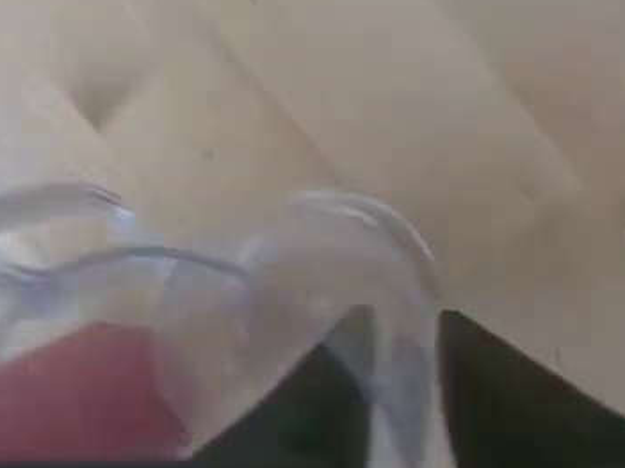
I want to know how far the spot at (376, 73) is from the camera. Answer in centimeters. 15.7cm
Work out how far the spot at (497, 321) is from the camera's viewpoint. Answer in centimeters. 16.2cm
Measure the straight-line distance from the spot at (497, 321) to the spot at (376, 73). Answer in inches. 3.1in
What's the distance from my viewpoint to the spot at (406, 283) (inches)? 6.4in
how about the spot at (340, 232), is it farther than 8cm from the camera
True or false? True
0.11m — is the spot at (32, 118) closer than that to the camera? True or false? False
